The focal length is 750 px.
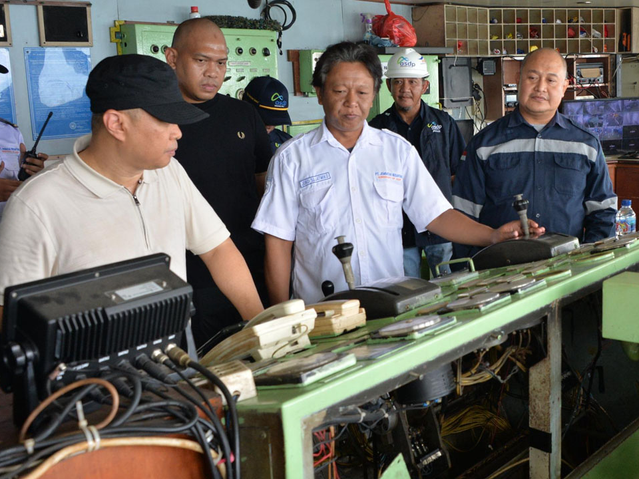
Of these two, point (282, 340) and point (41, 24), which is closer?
point (282, 340)

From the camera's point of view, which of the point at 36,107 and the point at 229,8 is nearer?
the point at 36,107

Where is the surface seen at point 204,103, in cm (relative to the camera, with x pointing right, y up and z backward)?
(-42, 49, -274)

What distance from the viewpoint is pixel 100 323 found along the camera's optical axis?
1.08 meters

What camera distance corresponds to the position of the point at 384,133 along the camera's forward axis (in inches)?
103

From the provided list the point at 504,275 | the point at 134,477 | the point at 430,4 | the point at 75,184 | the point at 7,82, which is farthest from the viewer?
the point at 430,4

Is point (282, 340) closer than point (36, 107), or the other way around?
point (282, 340)

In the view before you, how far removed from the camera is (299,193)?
2.54m

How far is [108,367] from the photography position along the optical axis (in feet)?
3.69

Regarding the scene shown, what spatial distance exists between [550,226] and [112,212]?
1.97 meters

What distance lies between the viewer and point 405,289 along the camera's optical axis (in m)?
1.77

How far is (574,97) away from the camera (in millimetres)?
8521

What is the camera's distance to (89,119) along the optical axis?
492cm

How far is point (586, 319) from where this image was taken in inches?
97.3

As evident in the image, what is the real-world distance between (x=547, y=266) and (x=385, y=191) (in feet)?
2.22

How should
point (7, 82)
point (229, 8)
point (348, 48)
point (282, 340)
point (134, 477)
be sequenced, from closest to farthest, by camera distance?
point (134, 477)
point (282, 340)
point (348, 48)
point (7, 82)
point (229, 8)

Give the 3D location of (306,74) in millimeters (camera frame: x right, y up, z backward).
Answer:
(-106, 1367, -6243)

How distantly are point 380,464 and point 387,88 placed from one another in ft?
17.3

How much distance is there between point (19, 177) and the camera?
340cm

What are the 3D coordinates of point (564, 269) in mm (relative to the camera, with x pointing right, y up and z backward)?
(644, -78, -1963)

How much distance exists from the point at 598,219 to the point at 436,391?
1789 millimetres

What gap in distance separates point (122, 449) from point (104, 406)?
102mm

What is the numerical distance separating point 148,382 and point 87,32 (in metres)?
4.26
